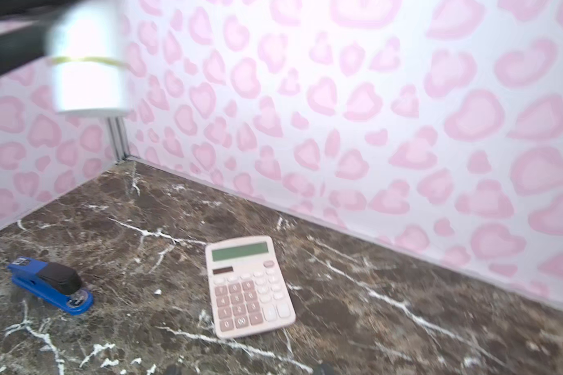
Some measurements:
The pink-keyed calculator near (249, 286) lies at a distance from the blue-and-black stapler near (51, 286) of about 29 centimetres.
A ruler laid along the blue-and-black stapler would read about 14 centimetres.
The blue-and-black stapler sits 40 centimetres from the camera.
